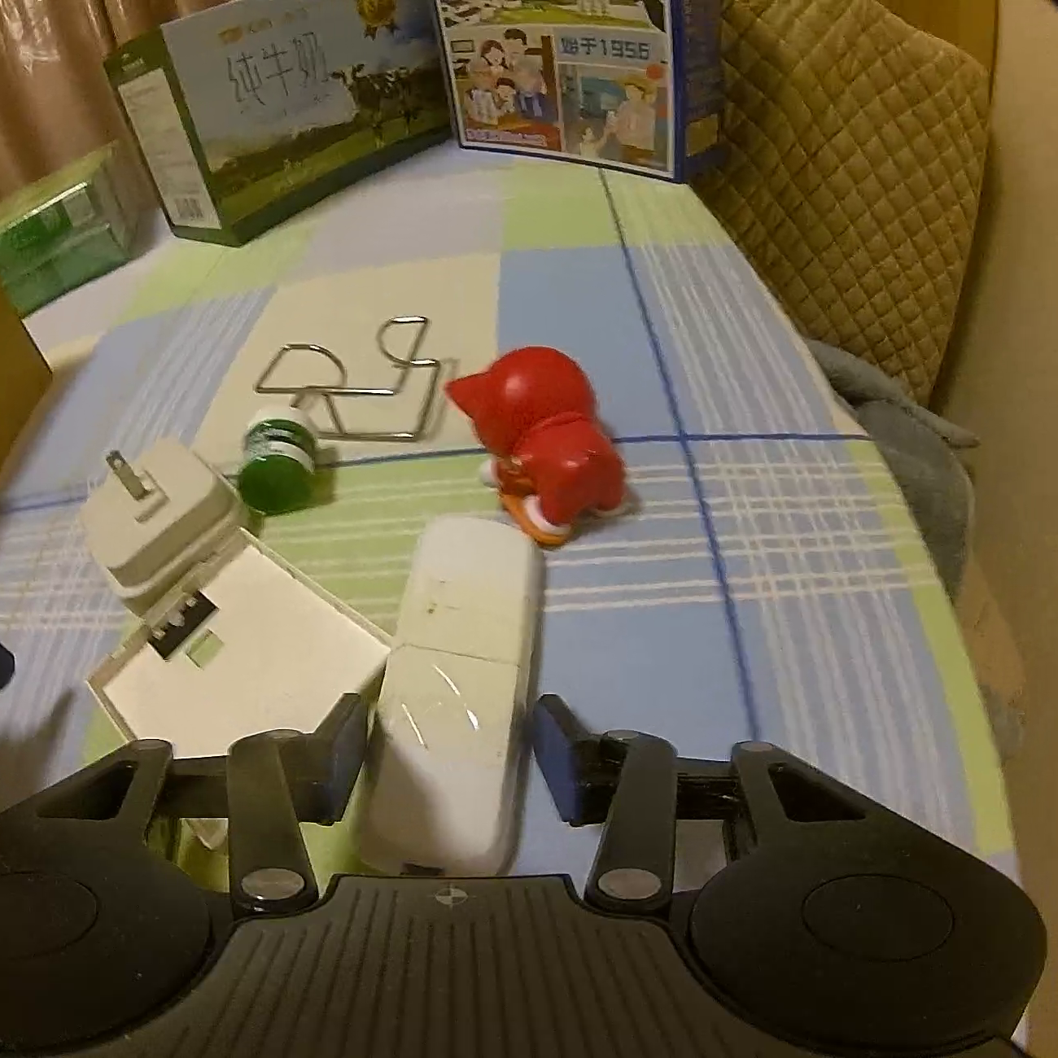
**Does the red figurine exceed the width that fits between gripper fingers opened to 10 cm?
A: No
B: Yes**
A

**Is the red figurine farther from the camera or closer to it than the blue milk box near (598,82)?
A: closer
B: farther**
A

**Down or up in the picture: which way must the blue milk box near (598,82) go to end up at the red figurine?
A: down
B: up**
A

